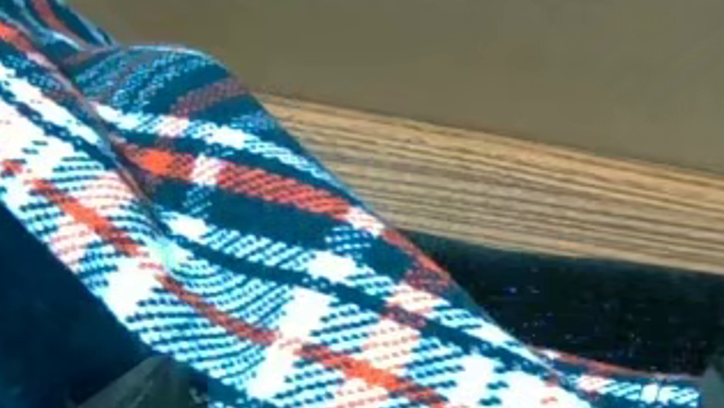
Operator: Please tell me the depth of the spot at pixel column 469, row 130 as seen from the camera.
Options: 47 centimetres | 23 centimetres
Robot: 23 centimetres
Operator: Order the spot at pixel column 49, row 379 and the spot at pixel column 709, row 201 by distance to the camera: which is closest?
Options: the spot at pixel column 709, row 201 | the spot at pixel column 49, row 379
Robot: the spot at pixel column 49, row 379
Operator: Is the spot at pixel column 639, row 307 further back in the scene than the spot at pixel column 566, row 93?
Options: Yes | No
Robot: No
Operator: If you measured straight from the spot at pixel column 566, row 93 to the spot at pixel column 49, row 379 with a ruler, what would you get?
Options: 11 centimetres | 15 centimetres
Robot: 15 centimetres
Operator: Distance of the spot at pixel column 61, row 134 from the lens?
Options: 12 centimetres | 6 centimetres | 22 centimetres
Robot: 12 centimetres
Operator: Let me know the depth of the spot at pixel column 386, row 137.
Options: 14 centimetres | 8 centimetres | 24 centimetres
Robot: 24 centimetres
